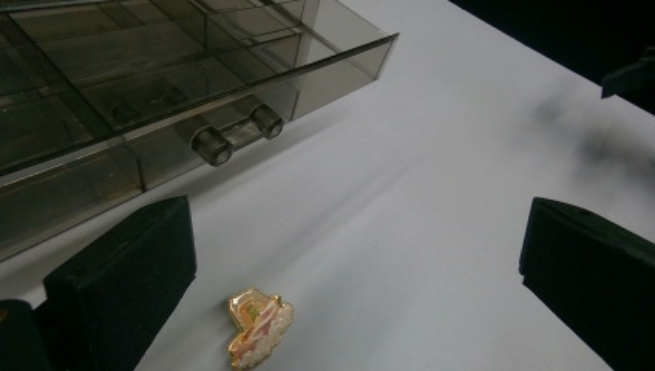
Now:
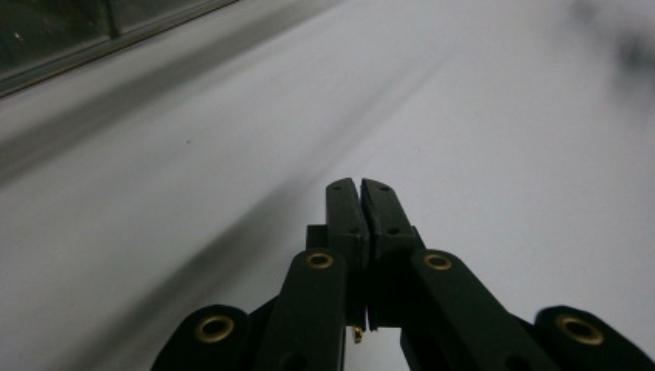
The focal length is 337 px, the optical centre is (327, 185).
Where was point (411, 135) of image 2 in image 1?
[371, 229]
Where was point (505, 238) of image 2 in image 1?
[453, 316]
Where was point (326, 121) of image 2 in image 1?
[300, 221]
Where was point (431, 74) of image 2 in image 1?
[394, 179]
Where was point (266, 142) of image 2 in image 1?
[251, 239]
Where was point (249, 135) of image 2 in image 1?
[239, 234]
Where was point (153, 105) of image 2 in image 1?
hidden
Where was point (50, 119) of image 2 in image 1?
[106, 227]
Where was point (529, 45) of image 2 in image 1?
[489, 148]
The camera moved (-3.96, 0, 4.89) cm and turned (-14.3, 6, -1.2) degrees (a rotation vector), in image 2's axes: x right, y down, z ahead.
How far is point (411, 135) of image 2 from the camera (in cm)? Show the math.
Same point in image 1: (371, 229)
Lens distortion: small
Corrected for the turn = (371, 229) rotated by (14.3, -6, 1.2) degrees = (335, 145)
Disparity in x = 335 - 411 = -76 px
Pixels from centre = 335 - 327 = 8 px
Depth = (focal length × move right - pixels from centre × move ahead) / disparity = (337 × (-3.96) - 8 × 4.89) / (-76) = (-1334.52 - 39.12) / (-76) = -1373.64 / (-76) = 18.1 cm
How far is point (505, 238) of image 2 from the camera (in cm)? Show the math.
Same point in image 1: (453, 316)
Lens distortion: small
Corrected for the turn = (453, 316) rotated by (14.3, -6, 1.2) degrees = (406, 225)
Disparity in x = 406 - 505 = -99 px
Pixels from centre = 406 - 327 = 79 px
Depth = (focal length × move right - pixels from centre × move ahead) / disparity = (337 × (-3.96) - 79 × 4.89) / (-99) = (-1334.52 - 386.31) / (-99) = -1720.83 / (-99) = 17.4 cm
